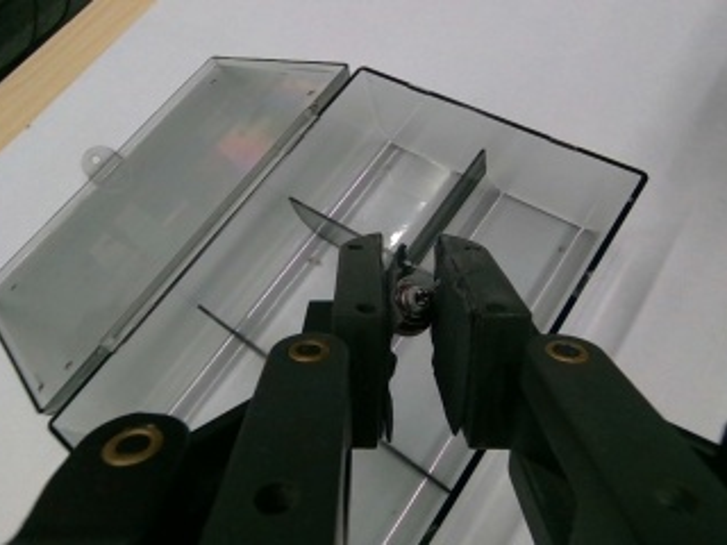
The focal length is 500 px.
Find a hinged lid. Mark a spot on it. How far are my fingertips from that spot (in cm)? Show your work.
Where the fingertips would meet: pixel (419, 281), depth ≈ 11.2 cm
Hinged lid: pixel (69, 298), depth ≈ 24.1 cm
Ahead = object depth - fingertip depth = 24.1 - 11.2 = 12.9 cm
Right of the fingertips ≈ -16.0 cm
Down from the fingertips ≈ 1.1 cm
Total distance = sqrt(ahead^2 + right^2 + down^2) = sqrt(12.9^2 + (-16.0)^2 + 1.1^2) = 20.6 cm
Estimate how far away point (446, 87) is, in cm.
25.9
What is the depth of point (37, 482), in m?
0.205
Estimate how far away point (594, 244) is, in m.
0.205
